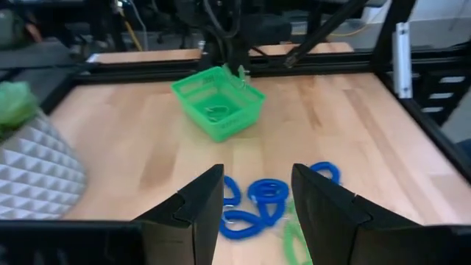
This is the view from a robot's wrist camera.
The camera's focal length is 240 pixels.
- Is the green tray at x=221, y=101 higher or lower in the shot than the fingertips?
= higher
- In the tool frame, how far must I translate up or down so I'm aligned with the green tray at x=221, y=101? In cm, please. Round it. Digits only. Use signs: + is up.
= -5
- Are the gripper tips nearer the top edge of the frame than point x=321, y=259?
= yes
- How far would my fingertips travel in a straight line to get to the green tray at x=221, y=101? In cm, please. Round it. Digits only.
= 40
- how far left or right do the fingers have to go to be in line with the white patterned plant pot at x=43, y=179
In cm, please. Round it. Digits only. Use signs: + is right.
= -24
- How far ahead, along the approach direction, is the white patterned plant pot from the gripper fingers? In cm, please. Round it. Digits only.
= 15
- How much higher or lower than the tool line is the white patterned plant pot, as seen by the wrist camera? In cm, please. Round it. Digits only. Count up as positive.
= -9
